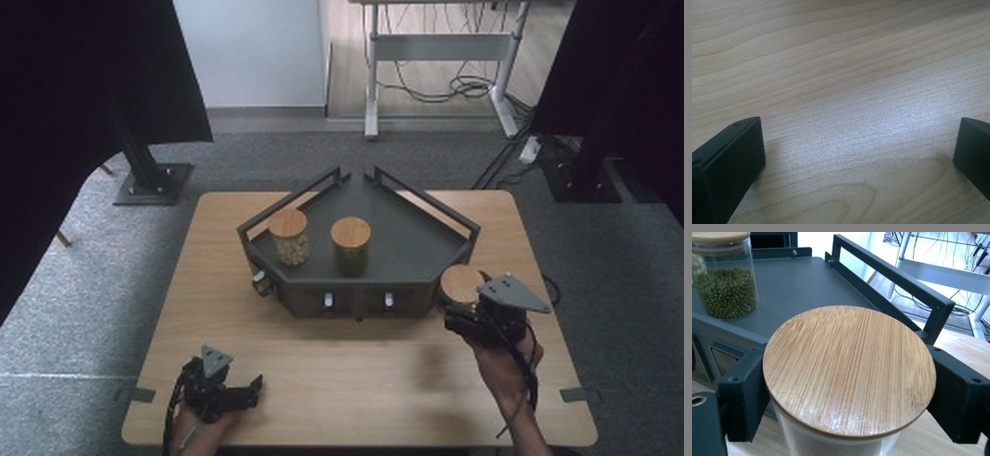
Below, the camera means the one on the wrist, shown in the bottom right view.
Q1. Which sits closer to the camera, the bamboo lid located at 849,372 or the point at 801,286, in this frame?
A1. the bamboo lid located at 849,372

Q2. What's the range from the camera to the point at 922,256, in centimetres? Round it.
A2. about 239 centimetres

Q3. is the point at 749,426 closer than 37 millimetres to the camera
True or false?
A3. false

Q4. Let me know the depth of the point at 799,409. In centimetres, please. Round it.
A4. about 6 centimetres

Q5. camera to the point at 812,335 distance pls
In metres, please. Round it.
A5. about 0.08 metres

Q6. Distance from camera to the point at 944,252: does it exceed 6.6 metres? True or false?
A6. false

